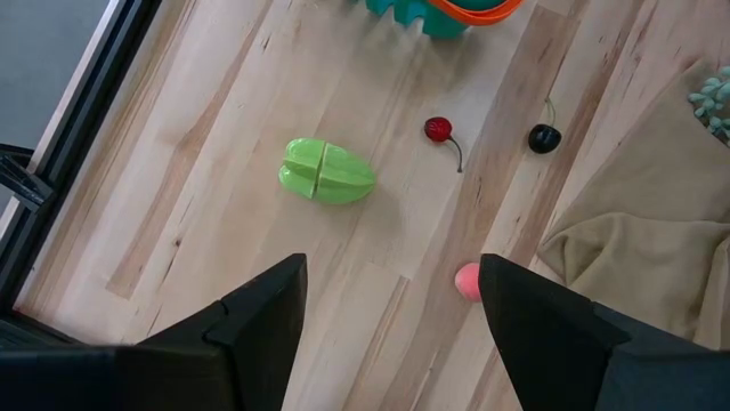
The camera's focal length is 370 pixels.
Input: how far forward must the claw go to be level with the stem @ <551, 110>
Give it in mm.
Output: ~244 mm
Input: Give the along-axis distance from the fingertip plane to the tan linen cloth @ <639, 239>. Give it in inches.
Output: ~7.3 in
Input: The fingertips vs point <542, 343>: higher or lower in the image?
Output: Higher
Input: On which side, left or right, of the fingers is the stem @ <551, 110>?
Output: Right
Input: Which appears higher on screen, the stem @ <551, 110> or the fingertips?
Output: The stem @ <551, 110>
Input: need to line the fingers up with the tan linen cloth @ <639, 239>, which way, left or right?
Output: Right
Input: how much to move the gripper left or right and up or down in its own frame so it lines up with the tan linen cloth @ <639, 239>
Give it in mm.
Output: 218 mm to the right / 74 mm down
